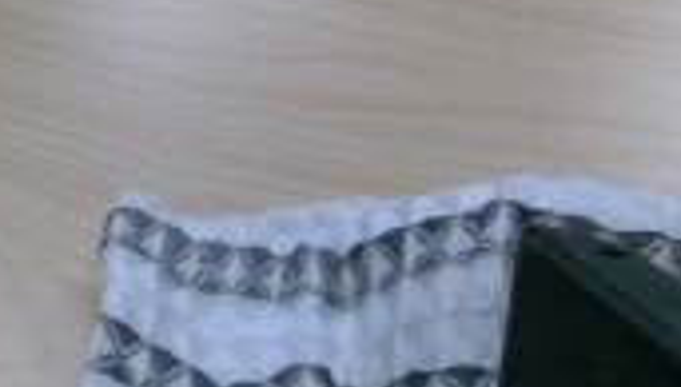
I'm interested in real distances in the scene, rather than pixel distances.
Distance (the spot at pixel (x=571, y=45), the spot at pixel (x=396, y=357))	0.143 m
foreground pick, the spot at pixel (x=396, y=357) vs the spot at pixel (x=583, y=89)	the spot at pixel (x=396, y=357)
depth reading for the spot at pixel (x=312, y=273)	0.207 m
